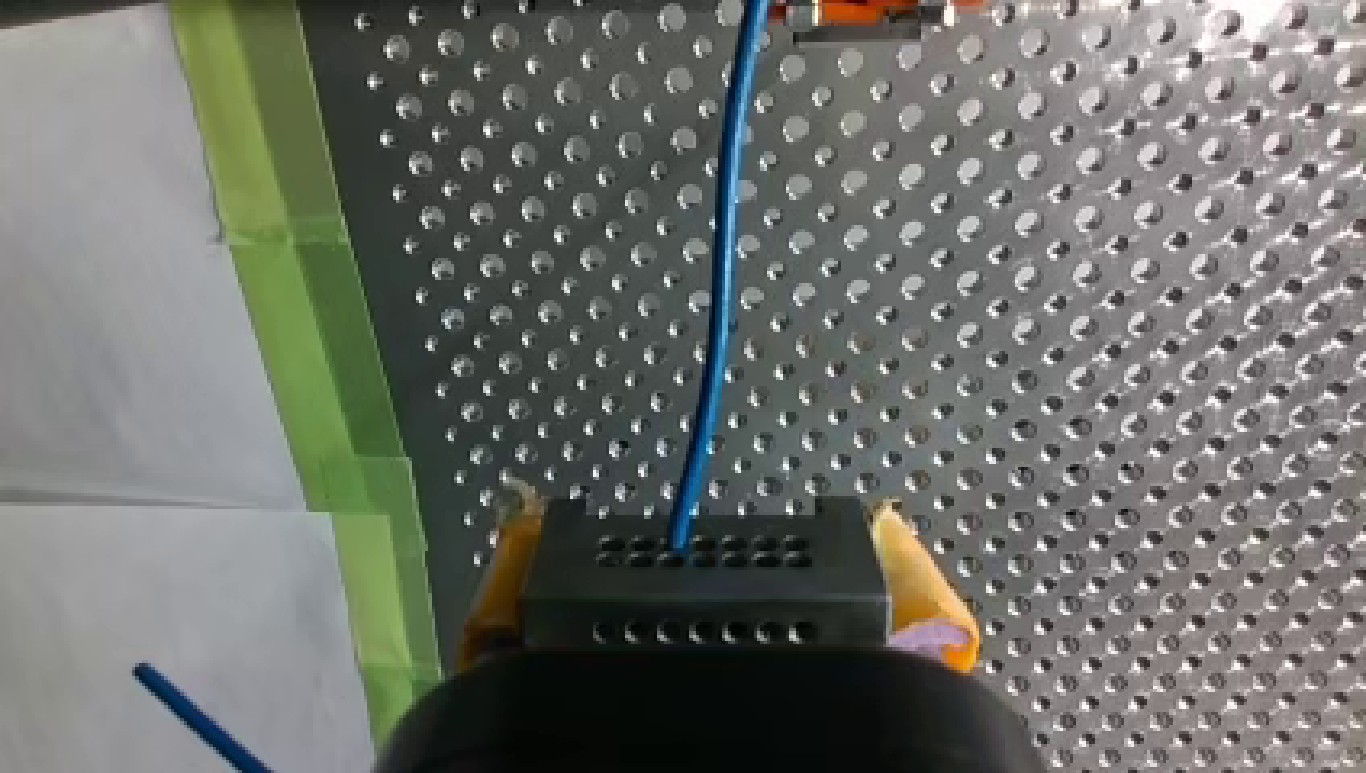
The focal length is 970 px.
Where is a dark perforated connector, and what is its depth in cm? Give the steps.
Pixel: (703, 610)
Edges: (529, 575), (880, 571)
Apparent span = √((880 − 529)² + (575 − 571)²) = 351 px
Actual span ≈ 4.3 cm
Distance = focal length × actual span ÷ apparent span = 970 × 4.3 ÷ 351 = 11.9 cm
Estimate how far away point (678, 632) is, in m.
0.114
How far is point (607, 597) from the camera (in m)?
0.113
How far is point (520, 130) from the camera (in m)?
0.355
